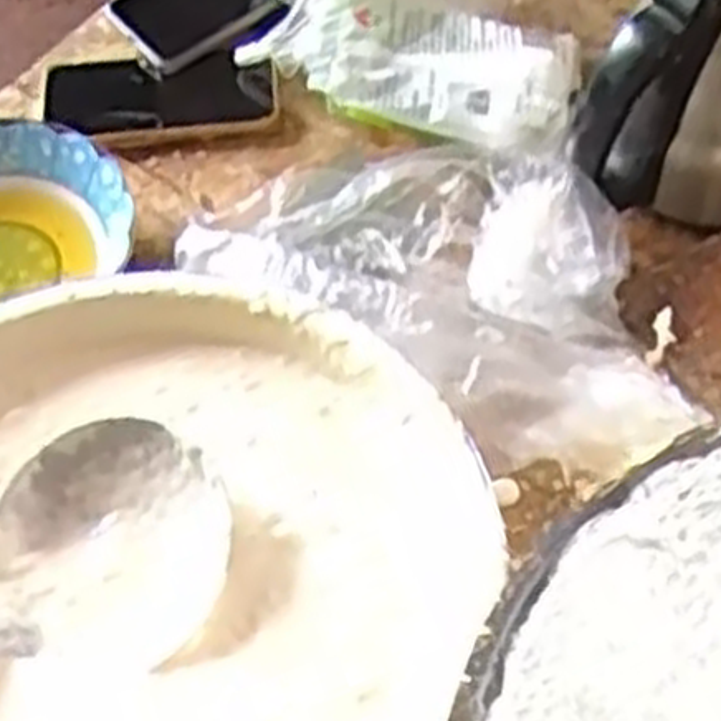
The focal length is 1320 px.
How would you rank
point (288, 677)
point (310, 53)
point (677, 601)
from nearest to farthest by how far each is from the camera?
point (677, 601), point (288, 677), point (310, 53)

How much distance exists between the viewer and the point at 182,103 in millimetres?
848

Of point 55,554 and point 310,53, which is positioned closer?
point 55,554

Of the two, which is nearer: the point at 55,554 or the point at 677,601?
the point at 677,601

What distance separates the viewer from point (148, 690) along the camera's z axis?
1.731 ft

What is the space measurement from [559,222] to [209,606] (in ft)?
0.965

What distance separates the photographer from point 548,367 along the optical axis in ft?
2.118

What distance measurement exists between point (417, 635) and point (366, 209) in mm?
261

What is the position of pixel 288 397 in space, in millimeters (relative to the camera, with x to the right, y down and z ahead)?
(-34, 17, 609)

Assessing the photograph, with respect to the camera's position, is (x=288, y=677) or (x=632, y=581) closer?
(x=632, y=581)

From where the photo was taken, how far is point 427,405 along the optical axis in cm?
58.0

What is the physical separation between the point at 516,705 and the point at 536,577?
5.1cm

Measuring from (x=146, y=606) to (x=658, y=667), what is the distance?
21.1 centimetres

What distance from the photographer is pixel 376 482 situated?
0.572m

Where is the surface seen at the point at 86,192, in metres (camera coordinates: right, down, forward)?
(-0.159, -0.097, 0.753)

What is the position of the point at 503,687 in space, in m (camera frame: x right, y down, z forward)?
(0.047, 0.109, 0.455)

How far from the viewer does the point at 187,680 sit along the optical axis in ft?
1.742

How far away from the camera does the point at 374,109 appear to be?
0.770 m

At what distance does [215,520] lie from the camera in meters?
0.555

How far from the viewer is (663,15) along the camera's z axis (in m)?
0.674

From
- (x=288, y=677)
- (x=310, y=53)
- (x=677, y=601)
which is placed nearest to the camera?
(x=677, y=601)

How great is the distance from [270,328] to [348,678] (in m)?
0.167

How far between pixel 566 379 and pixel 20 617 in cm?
27.9
